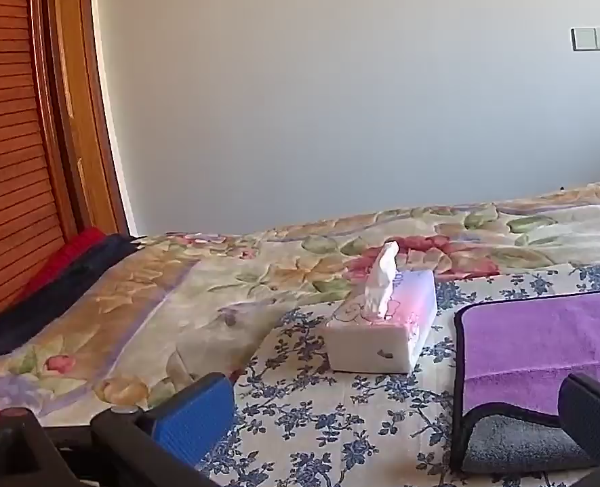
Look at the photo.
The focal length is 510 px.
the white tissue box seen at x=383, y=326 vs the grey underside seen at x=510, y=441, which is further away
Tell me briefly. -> I'd go with the white tissue box.
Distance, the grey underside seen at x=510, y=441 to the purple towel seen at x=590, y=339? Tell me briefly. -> Straight line: 8.1 in.
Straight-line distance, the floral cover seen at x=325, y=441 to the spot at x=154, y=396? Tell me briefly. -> 10.3 in
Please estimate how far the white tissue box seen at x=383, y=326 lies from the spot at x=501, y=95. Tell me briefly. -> ~56.9 in
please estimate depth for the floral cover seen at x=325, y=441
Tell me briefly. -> I'd estimate 15.8 in.
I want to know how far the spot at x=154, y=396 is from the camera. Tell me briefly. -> That's 22.5 in.
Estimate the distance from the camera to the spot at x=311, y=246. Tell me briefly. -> Depth: 40.6 in.
